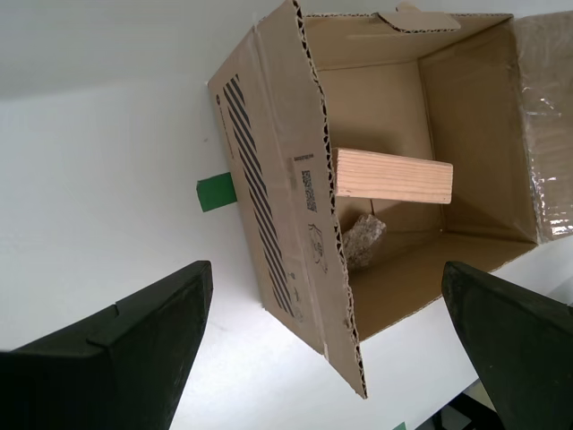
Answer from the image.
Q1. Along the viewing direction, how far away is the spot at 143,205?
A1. 26.7 cm

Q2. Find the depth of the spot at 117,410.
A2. 6.0 cm

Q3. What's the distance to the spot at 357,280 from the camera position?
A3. 32.9 cm

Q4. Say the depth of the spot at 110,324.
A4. 6.5 cm

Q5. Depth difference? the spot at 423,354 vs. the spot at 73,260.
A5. 16.1 cm

